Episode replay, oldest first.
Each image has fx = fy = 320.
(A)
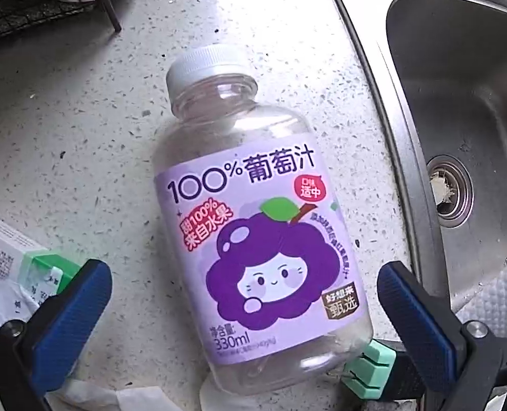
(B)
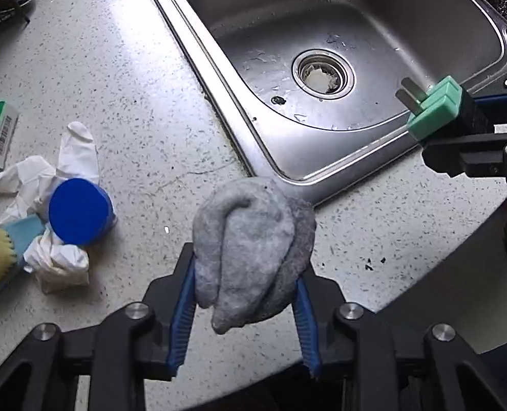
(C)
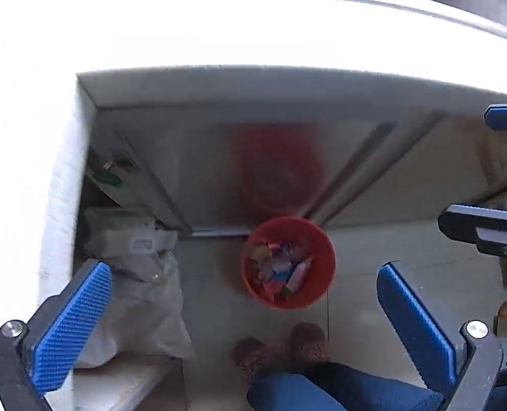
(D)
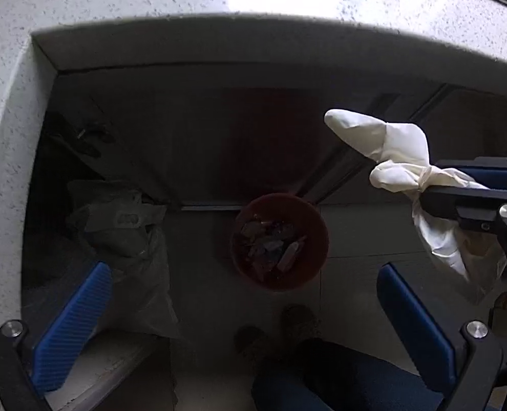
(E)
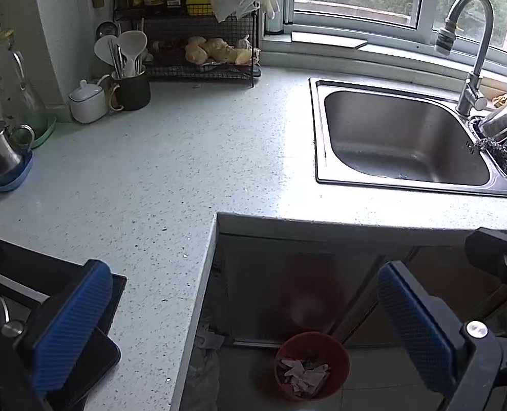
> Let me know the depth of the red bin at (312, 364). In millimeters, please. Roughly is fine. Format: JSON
{"answer_mm": 870}
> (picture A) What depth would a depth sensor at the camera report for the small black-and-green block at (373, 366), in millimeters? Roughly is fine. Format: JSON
{"answer_mm": 128}
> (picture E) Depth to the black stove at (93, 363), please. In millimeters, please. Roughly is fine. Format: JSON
{"answer_mm": 273}
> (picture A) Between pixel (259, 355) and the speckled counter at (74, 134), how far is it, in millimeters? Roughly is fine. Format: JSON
{"answer_mm": 137}
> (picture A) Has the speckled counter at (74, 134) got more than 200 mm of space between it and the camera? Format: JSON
{"answer": false}
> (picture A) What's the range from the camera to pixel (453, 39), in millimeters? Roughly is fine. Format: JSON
{"answer_mm": 250}
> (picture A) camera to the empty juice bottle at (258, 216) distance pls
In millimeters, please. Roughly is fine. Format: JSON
{"answer_mm": 97}
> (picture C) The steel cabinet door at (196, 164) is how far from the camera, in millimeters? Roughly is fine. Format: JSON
{"answer_mm": 387}
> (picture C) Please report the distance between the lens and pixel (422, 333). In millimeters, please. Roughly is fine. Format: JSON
{"answer_mm": 77}
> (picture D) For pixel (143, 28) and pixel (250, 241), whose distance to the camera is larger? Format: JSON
{"answer": "pixel (250, 241)"}
